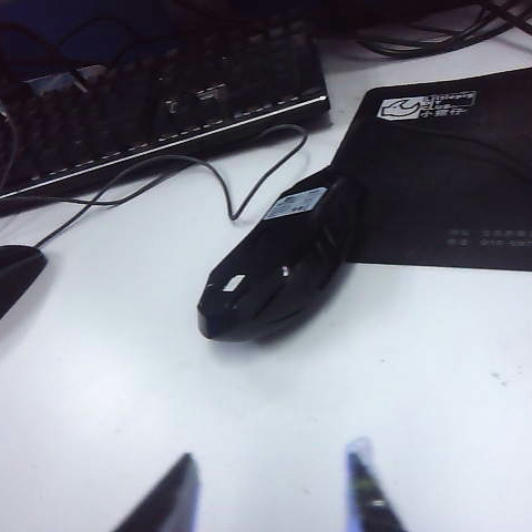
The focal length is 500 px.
The Euclidean distance from the gripper fingertips to the keyboard at (146, 93) is 42 cm.
The gap between the jaw tips and the upside-down mouse at (279, 267) is about 14 cm.
